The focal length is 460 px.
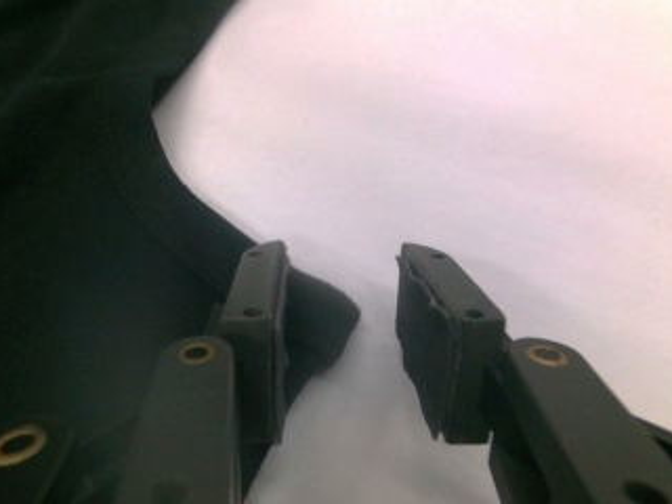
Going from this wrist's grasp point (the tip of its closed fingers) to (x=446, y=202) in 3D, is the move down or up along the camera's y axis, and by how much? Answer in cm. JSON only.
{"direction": "up", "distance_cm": 2.1}

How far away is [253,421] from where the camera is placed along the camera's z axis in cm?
7.2

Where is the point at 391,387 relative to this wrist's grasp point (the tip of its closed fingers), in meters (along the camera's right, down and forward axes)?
(0.013, 0.027, 0.001)

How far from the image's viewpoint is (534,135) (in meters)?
0.15

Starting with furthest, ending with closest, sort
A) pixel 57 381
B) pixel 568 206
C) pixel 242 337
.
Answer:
pixel 568 206 > pixel 57 381 > pixel 242 337

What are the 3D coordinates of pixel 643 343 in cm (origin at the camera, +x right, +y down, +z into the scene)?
(7.8, 2.3, 12.2)

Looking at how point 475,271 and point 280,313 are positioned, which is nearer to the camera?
point 280,313

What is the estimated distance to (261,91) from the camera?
160 mm

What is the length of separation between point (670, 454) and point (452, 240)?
2.97 inches

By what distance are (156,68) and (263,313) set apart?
13.9cm

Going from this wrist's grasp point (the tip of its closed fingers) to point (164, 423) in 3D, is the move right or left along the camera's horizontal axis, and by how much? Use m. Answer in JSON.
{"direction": "left", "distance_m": 0.021}

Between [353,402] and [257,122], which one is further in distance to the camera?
[257,122]

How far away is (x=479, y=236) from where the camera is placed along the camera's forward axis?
13.3cm

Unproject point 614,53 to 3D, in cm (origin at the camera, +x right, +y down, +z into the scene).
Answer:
(9.6, -6.9, 16.5)

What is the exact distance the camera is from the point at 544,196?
139mm

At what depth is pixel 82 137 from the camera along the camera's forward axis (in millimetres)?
161

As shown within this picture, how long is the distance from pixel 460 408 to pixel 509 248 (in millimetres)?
67

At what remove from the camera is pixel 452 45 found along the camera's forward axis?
16.2 cm

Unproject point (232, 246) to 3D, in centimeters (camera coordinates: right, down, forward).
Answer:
(-2.9, -0.1, 12.5)

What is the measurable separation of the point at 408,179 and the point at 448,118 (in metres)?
0.03

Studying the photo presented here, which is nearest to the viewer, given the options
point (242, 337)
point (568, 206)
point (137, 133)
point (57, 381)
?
point (242, 337)

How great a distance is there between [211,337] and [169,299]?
58 mm

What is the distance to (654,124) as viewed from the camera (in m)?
0.15

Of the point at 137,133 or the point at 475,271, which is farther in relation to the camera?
the point at 137,133

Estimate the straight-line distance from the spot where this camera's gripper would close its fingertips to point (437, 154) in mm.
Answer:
57

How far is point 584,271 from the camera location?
0.13 meters

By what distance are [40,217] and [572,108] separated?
0.18 meters
